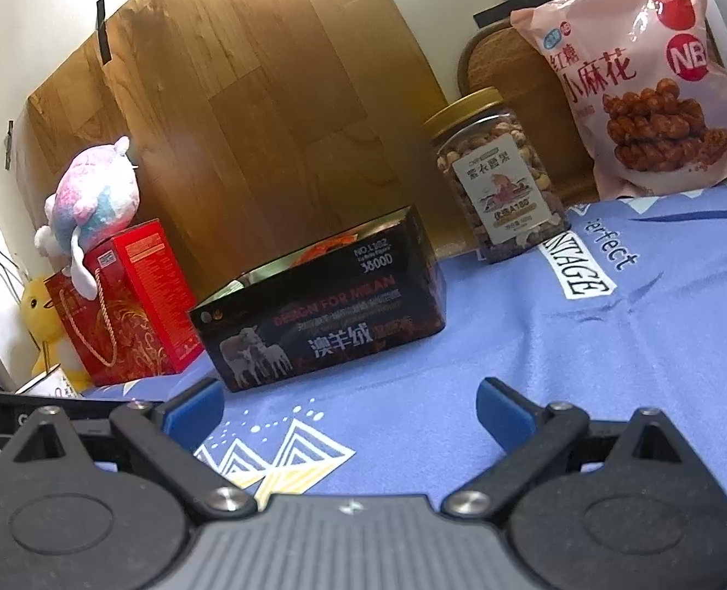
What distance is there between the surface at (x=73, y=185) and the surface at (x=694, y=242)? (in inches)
24.8 inches

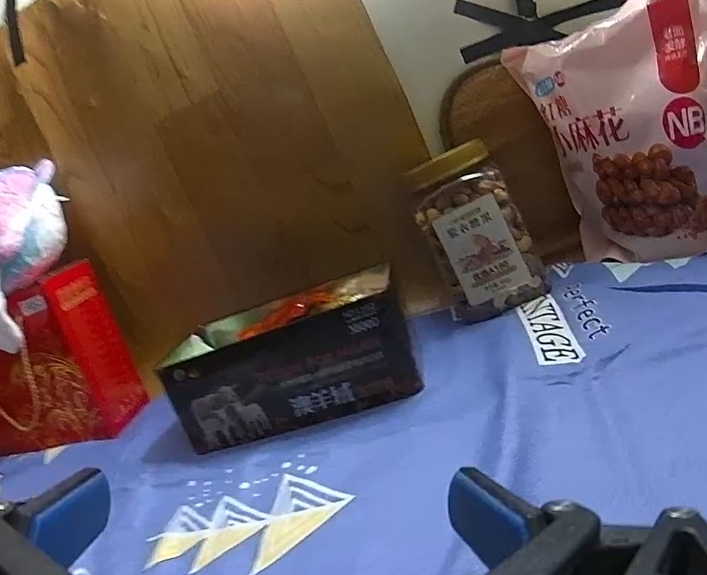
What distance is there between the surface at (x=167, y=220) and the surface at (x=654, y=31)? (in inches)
21.4 inches

